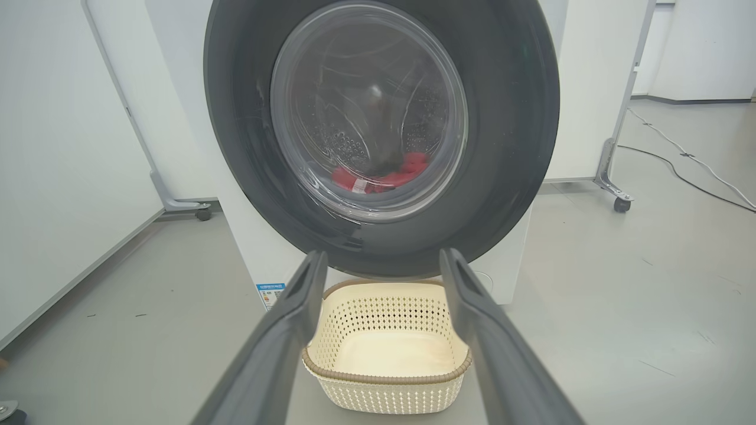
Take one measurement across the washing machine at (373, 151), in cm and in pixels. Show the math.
True size ≈ 53.4 cm
Opposite edges: (202, 151), (551, 151)
Size in the image = 551 − 202 = 349 px
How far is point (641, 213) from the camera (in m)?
1.01
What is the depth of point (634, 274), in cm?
75.7
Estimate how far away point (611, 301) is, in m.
0.69
